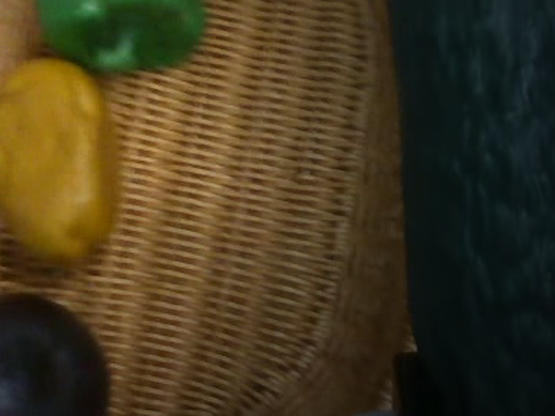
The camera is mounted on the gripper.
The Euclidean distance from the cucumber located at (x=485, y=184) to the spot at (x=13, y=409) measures 27 cm.
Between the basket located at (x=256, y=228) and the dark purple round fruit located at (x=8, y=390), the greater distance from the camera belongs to the basket.
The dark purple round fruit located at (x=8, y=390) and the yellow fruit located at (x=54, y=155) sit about 10 cm from each other.
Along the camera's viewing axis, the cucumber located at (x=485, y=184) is 14 cm out.
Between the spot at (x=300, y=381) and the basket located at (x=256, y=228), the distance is 8 cm.
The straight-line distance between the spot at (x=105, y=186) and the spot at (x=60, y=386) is 9 cm.
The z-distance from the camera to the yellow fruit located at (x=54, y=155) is 39 cm.
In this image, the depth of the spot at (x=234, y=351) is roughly 42 cm.
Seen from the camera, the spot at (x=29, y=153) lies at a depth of 39 cm.
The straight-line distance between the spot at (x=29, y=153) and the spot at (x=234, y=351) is 13 cm.
